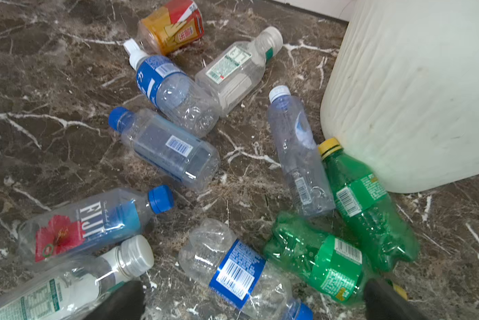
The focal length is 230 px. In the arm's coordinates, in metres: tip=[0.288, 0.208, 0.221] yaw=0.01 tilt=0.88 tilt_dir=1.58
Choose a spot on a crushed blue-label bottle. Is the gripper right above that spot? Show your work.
Crushed blue-label bottle: pixel (235, 274)
Where the gripper would land: (251, 278)
Gap right in the picture ≈ -0.017 m
Gap up in the picture ≈ 0.003 m
Picture right, in the arm's axes = (cos(yaw), sin(yaw)) = (cos(0.01), sin(0.01)) = (1.000, 0.010)
Picture up, in the arm's axes = (-sin(yaw), cos(yaw)) = (-0.010, 1.000)
Move = gap right · picture right + gap up · picture up = -0.017 · (1.000, 0.010) + 0.003 · (-0.010, 1.000) = (-0.017, 0.003) m
Target = tip + move = (0.288, 0.208) + (-0.017, 0.003) = (0.271, 0.211) m
Length of the move = √((-0.017)² + 0.003²) = 0.017 m
Lined up (within 0.02 m)? 0.017 < 0.02, so yes
